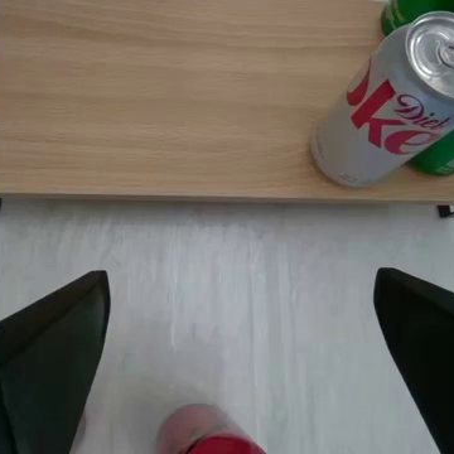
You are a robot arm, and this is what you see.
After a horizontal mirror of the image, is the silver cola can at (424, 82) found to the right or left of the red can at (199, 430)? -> Left
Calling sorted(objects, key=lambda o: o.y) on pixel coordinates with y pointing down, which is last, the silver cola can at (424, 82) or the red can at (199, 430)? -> The red can
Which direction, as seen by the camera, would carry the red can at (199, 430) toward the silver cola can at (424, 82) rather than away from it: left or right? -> Right
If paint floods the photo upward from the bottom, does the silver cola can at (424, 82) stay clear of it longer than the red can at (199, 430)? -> Yes
